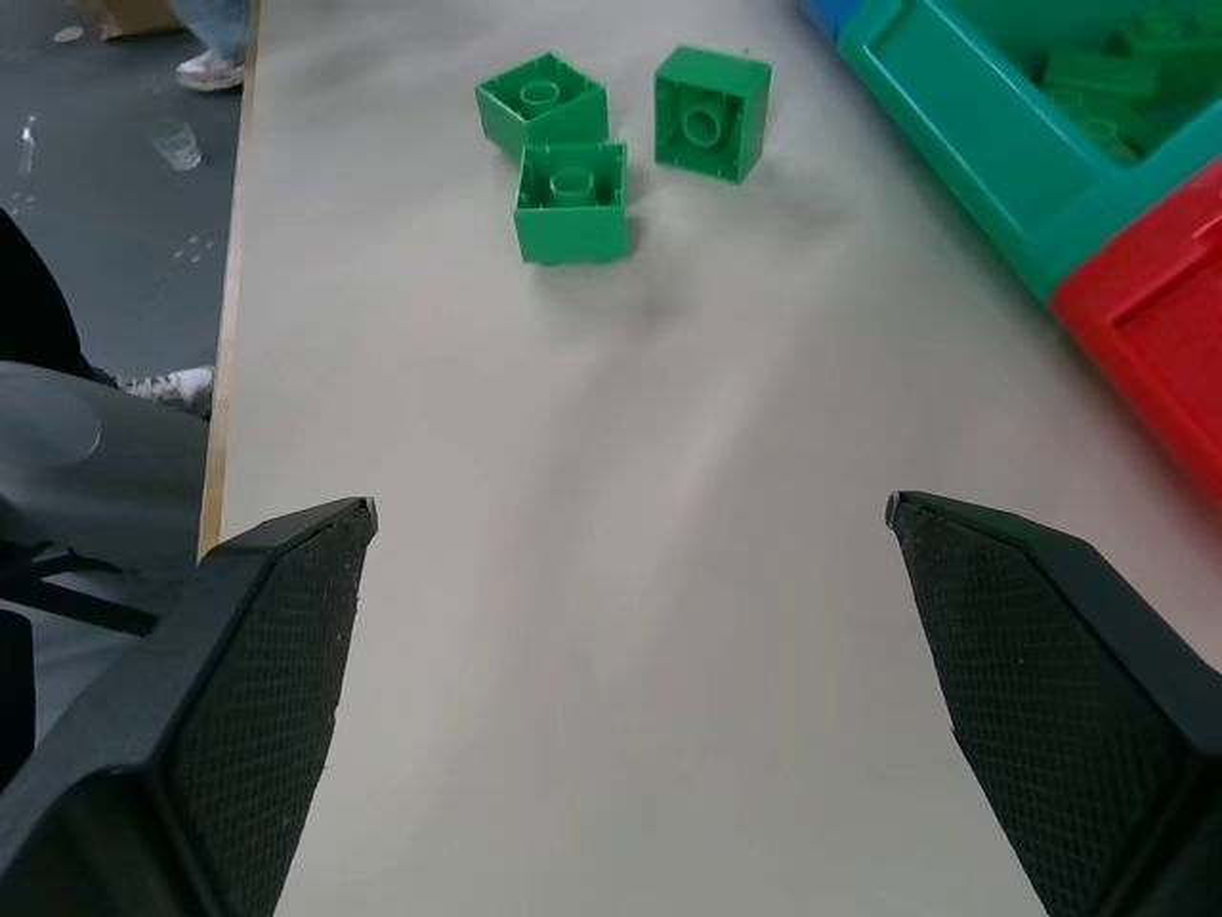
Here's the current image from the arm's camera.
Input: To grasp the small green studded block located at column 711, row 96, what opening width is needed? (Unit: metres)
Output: 0.037
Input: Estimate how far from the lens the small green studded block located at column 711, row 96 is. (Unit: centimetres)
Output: 24.2
